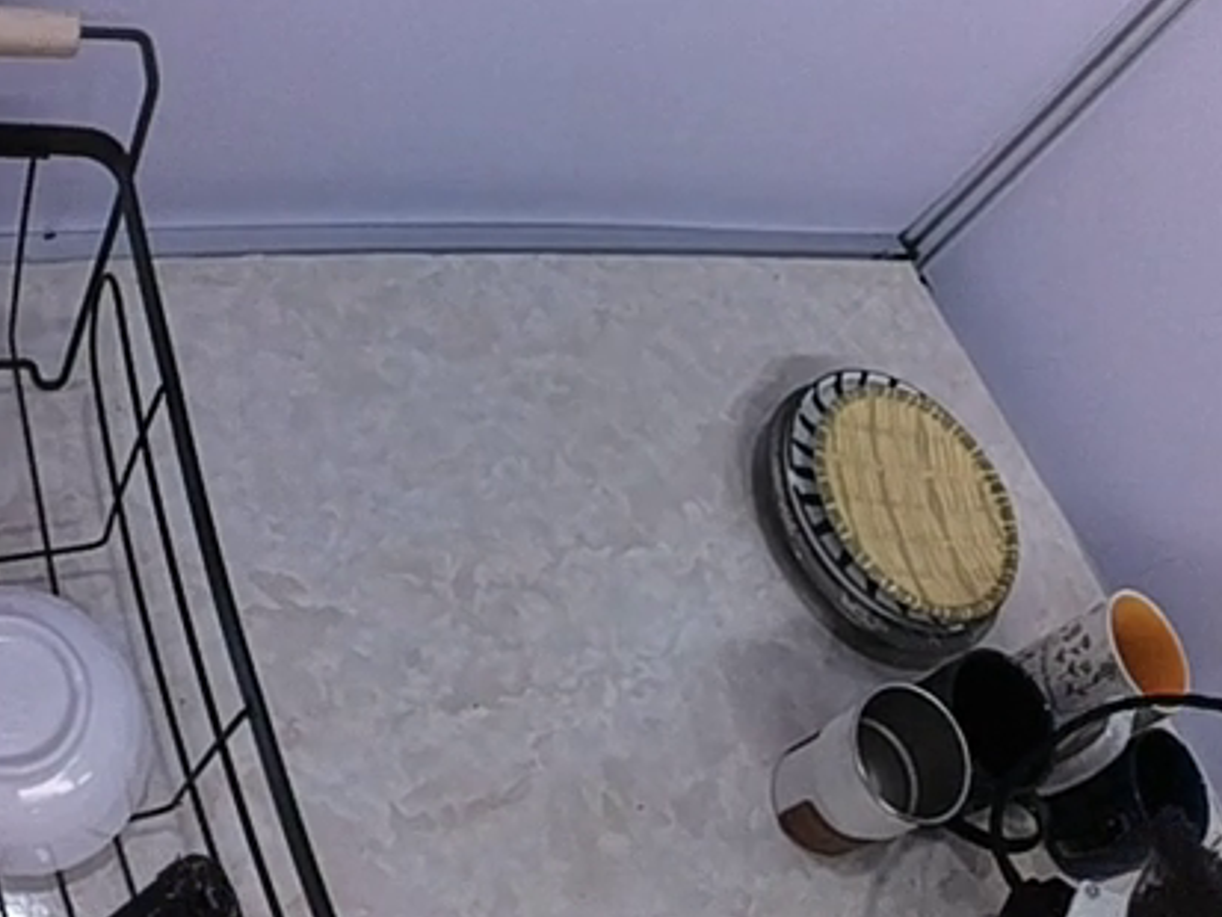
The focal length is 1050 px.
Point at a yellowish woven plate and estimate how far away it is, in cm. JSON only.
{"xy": [900, 501], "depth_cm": 70.0}
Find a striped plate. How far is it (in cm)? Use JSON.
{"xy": [806, 486], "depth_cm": 66.4}
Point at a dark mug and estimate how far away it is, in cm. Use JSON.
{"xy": [1004, 717], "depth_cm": 57.6}
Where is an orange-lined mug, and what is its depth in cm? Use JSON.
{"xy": [1114, 649], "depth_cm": 58.6}
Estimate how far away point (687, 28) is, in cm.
61.3
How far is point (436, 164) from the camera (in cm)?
62.2
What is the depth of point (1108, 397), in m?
0.906
